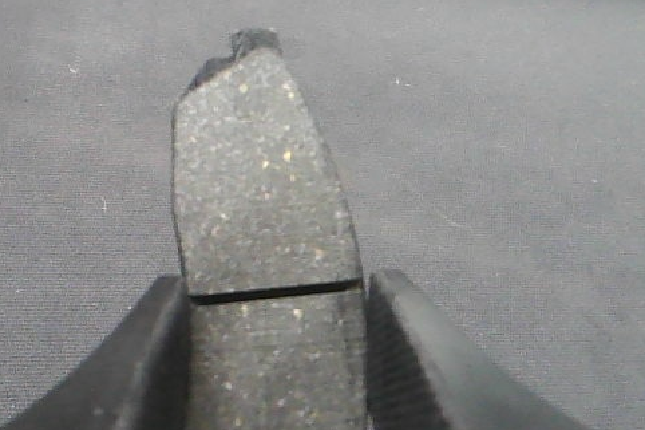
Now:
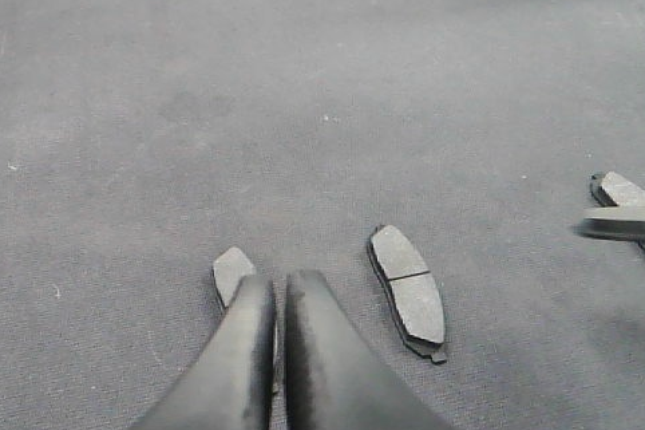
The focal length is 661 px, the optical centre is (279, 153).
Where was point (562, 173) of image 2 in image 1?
[635, 185]
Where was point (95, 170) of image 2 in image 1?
[155, 90]
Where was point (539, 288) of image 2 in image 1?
[596, 298]
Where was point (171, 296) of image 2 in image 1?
hidden
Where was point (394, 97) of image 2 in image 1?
[470, 73]
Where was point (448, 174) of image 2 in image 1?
[517, 164]
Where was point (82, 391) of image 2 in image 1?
[117, 310]
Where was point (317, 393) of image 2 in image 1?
moved
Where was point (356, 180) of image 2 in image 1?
[420, 151]
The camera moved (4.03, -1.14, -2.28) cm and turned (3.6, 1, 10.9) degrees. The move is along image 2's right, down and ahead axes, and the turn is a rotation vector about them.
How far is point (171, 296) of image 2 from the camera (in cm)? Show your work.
Match in image 1: hidden, so can't triangulate
Depth by eye ~ 47.1 cm
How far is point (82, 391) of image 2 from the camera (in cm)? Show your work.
Match in image 1: (117, 310)
Lens distortion: small
With the camera's turn undone = (117, 310) rotated by (-3.6, -1, -10.9) degrees = (139, 385)
Parallax in x = 139 - 82 = 57 px
Pixels from centre = 139 - 279 = -140 px
Depth = (focal length * move right - pixels from centre * move ahead) / parallax = (661 * 4.03 - (-140) * (-2.28)) / 57 = (2663.83 - 319.2) / 57 = 2344.63 / 57 = 41.1 cm
